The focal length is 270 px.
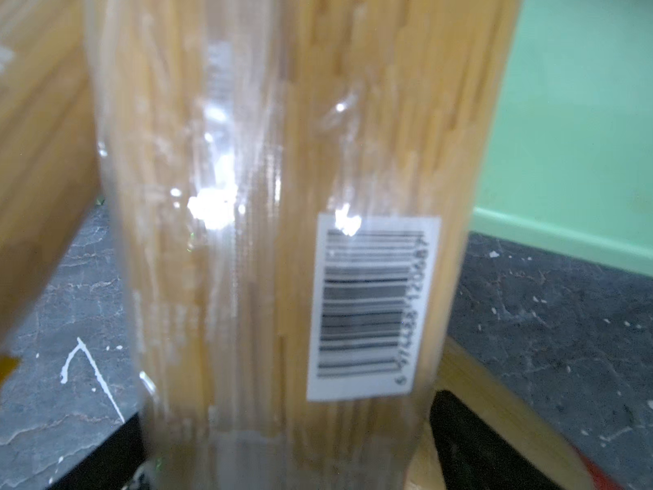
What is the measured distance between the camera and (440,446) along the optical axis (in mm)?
78

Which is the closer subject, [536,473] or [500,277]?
[536,473]

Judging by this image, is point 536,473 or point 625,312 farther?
point 625,312

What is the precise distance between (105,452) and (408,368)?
0.074 m

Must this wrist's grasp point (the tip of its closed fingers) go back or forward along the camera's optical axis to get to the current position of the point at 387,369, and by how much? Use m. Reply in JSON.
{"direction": "back", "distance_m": 0.034}

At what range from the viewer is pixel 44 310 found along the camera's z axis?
17.1cm

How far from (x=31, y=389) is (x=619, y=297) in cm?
39.4

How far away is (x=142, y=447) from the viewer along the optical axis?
0.195ft

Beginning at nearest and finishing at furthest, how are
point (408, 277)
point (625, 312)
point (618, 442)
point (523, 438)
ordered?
point (408, 277) → point (523, 438) → point (618, 442) → point (625, 312)

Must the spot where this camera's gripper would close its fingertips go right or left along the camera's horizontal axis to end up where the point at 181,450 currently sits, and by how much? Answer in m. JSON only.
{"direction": "left", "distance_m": 0.023}

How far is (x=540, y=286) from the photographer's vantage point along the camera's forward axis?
8.08 inches

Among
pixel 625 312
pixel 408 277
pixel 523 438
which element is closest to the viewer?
pixel 408 277

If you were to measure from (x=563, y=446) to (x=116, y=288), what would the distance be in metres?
0.279

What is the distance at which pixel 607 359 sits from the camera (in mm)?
193

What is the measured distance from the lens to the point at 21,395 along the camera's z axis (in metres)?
0.155

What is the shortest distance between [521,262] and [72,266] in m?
0.321

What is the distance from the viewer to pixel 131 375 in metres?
0.164

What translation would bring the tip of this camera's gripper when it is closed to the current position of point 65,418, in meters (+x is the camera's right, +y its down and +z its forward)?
(-0.149, 0.047, 0.060)

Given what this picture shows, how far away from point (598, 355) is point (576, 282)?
0.149ft

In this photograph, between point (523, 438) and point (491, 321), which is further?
point (491, 321)

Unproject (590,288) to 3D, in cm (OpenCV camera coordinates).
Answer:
(18.6, 2.9, 20.8)

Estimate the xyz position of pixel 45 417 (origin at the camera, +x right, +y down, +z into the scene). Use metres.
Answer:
(-0.168, 0.097, 0.153)

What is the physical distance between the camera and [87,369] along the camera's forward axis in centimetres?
16.3

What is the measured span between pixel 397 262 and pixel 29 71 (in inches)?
3.05

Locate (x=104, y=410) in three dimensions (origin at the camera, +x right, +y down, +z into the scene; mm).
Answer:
(-135, 94, 157)

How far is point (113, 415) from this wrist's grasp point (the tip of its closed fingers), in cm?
14.3

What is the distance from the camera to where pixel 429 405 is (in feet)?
0.224
